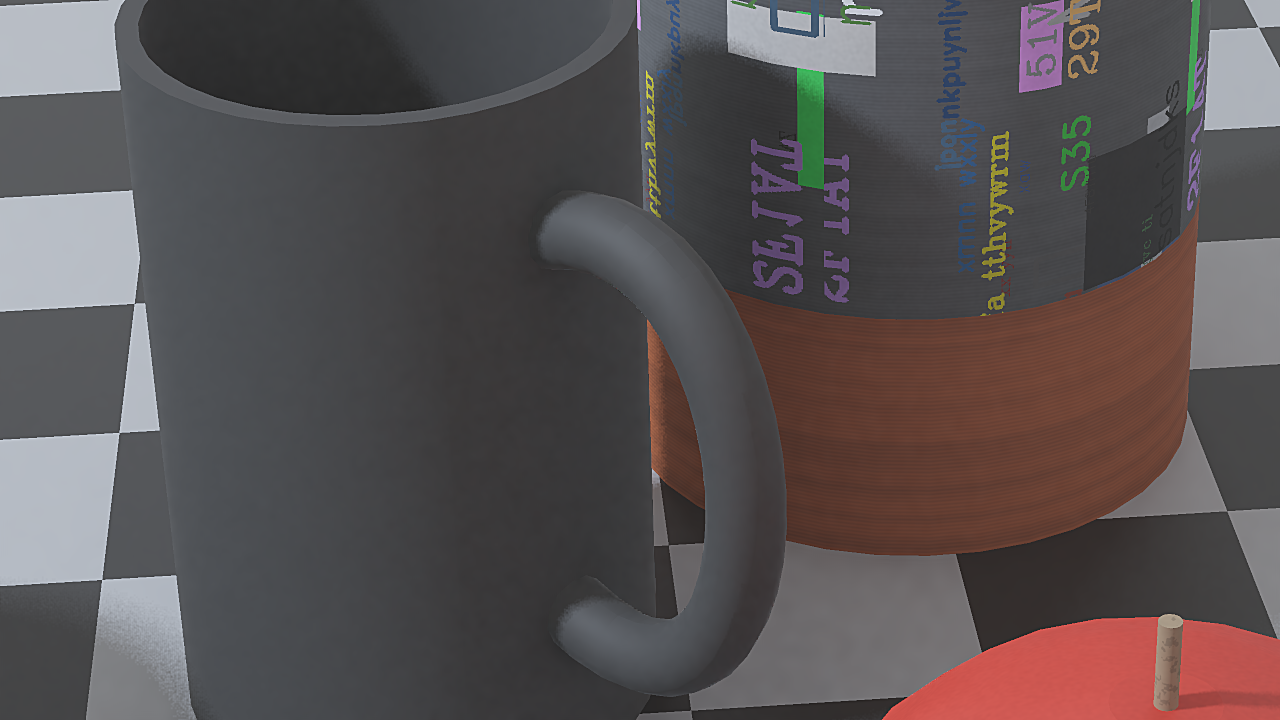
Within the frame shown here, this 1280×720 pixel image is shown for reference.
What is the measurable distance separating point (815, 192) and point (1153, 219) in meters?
0.052

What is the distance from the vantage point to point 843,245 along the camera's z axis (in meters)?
0.492

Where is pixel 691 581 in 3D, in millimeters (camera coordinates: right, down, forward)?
(8, 32, 512)

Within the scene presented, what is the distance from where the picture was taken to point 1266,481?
20.92 inches

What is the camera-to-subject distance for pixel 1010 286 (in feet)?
1.626

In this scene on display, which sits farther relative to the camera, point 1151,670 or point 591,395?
point 591,395

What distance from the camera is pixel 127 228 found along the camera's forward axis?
613mm

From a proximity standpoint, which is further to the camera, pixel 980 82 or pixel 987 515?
pixel 987 515

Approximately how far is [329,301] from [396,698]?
2.34 inches

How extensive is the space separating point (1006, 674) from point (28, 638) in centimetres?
18.7

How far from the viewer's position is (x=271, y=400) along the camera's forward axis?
17.27 inches

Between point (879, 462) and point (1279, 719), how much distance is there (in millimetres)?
157

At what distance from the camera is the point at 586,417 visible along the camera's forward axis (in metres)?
0.450

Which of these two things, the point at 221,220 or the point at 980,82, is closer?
the point at 221,220

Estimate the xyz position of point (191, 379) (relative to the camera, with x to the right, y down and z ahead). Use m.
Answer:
(-0.057, 0.002, 0.447)

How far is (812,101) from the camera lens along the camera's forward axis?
0.482m

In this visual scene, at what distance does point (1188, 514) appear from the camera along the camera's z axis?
0.524m
